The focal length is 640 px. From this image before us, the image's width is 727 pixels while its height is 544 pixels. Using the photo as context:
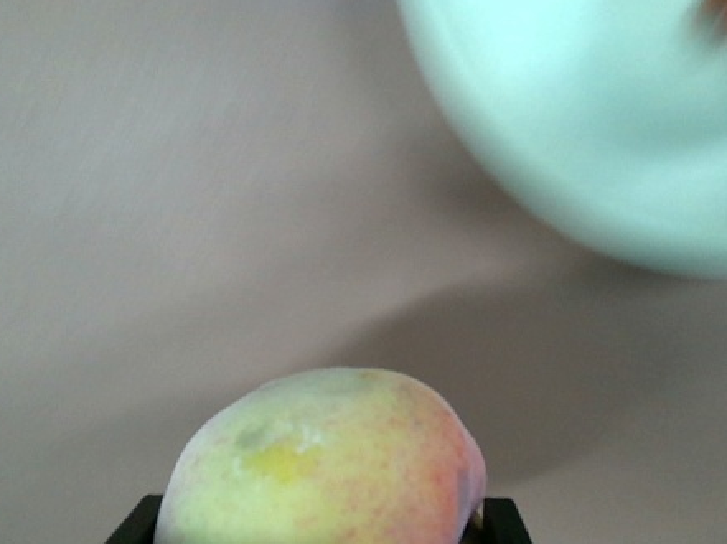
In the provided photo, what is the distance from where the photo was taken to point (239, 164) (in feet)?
0.745

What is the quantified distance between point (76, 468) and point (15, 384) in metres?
0.040

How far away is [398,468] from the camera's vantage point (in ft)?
0.420

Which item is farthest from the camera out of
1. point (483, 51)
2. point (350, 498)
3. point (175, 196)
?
point (175, 196)

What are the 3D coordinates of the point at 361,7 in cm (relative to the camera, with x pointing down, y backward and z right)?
(-8.9, -21.5, 0.0)

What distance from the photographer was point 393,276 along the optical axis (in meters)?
0.233

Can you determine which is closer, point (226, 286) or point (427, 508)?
point (427, 508)

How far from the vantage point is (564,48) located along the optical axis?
0.692 ft

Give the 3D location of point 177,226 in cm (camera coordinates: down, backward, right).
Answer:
(-1.6, -23.2, -6.7)

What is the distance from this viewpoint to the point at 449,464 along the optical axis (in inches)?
5.38

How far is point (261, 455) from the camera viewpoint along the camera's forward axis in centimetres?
12.8

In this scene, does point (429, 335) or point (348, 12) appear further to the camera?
point (429, 335)

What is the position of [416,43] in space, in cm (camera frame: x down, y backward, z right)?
(-7.7, -21.7, 1.8)

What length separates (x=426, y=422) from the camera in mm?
140

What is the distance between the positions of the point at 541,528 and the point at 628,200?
0.441 ft

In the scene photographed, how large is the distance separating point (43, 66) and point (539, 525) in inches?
9.92

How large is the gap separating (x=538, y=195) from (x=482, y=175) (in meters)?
0.021

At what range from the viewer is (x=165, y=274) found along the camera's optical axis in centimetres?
23.6

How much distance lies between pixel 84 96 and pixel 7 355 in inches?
4.02

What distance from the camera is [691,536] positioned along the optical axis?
0.820 ft

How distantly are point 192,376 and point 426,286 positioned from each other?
3.75 inches

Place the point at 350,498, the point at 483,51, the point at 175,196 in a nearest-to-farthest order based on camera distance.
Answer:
the point at 350,498 → the point at 483,51 → the point at 175,196

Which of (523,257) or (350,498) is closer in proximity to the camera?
(350,498)
